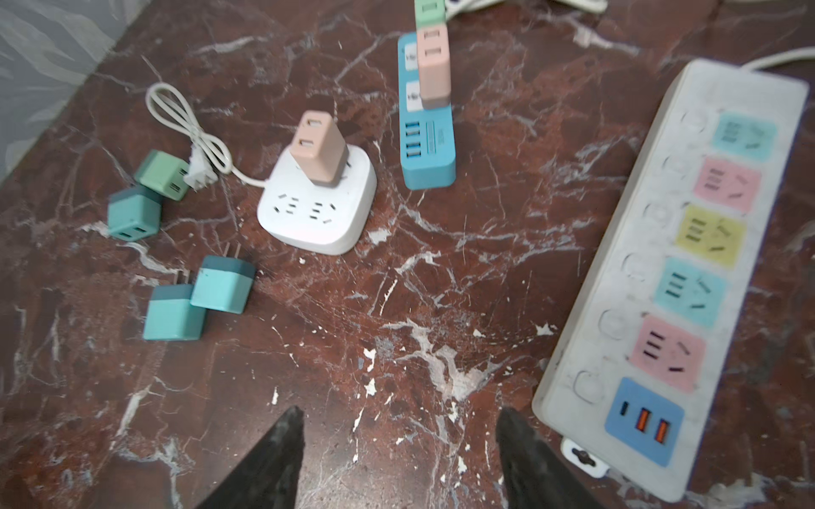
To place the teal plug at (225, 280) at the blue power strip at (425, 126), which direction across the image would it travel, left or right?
Right.
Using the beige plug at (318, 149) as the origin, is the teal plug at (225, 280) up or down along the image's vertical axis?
Down.
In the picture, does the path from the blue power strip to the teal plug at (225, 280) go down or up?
Down.
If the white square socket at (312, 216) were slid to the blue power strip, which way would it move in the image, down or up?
Up.
